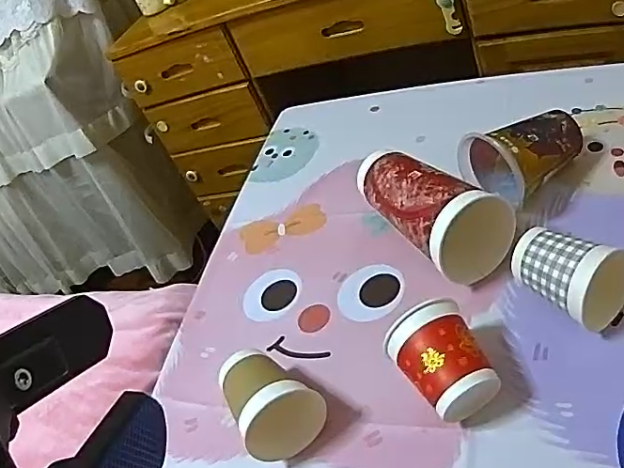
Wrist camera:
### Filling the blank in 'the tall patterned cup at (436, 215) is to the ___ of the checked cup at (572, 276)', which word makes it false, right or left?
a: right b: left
a

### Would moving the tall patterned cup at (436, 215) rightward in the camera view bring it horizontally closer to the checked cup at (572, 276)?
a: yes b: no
a

